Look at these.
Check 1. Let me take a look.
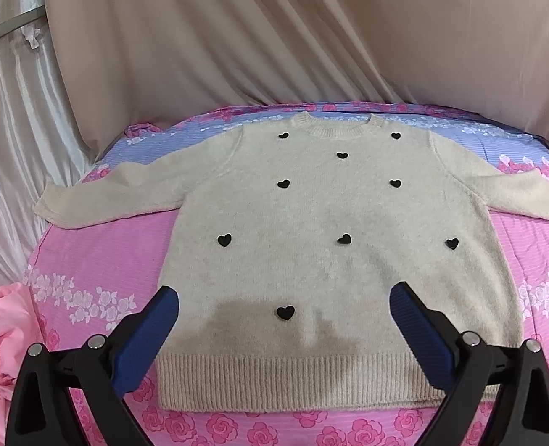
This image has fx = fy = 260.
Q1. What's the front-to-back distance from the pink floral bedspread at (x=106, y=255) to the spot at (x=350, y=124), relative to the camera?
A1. About 13 cm.

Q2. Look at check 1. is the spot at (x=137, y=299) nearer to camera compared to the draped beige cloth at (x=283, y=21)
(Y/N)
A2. Y.

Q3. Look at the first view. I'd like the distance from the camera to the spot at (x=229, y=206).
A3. About 39 cm.

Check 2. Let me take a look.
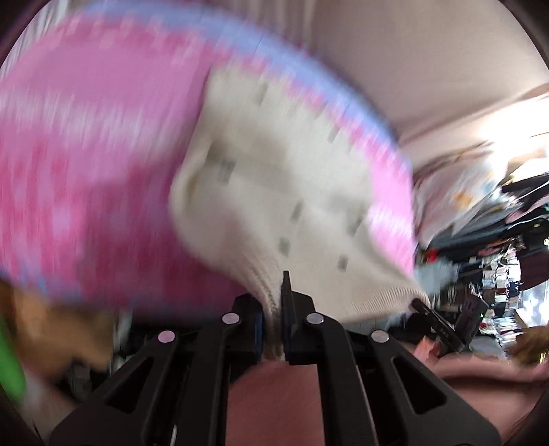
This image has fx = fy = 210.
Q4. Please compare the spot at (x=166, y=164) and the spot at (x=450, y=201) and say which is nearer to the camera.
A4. The spot at (x=166, y=164).

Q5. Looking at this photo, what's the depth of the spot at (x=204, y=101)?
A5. About 32 cm.

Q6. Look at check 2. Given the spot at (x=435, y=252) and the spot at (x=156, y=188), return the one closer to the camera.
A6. The spot at (x=156, y=188).

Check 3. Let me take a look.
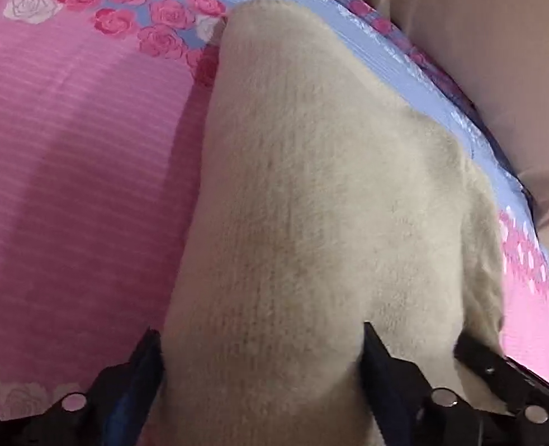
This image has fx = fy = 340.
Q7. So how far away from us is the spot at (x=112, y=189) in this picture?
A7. About 14 cm.

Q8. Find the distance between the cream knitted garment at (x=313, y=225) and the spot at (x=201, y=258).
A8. About 4 cm.

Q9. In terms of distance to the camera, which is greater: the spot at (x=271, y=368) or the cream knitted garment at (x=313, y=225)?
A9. The cream knitted garment at (x=313, y=225).

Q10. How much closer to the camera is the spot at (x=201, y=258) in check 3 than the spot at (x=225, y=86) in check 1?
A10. 46 cm.

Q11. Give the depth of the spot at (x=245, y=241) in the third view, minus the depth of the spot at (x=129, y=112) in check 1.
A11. -48 cm.

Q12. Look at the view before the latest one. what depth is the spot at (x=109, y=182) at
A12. About 23 cm.

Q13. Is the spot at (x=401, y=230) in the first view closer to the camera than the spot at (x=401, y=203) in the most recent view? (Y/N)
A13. N.

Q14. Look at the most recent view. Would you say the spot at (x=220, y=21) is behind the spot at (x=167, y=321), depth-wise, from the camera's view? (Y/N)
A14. Y.

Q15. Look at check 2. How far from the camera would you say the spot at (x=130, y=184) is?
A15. About 25 cm.

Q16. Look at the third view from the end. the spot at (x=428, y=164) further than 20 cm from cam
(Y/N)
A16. Y.

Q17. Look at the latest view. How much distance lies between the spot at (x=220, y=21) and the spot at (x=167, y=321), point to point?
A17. About 22 cm.

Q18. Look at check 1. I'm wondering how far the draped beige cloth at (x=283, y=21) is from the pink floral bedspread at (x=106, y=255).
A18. About 55 cm.

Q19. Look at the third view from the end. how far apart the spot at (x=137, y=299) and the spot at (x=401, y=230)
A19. About 38 cm.

